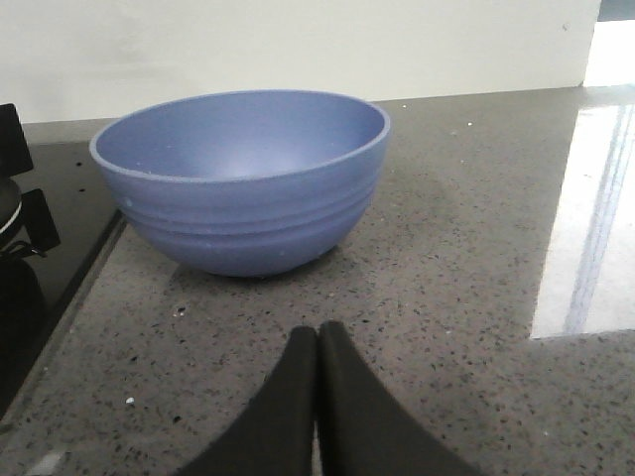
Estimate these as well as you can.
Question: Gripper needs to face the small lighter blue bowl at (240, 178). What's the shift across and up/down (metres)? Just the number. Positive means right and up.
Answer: (-0.031, 0.022)

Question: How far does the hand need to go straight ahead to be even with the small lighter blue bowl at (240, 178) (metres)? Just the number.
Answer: 0.088

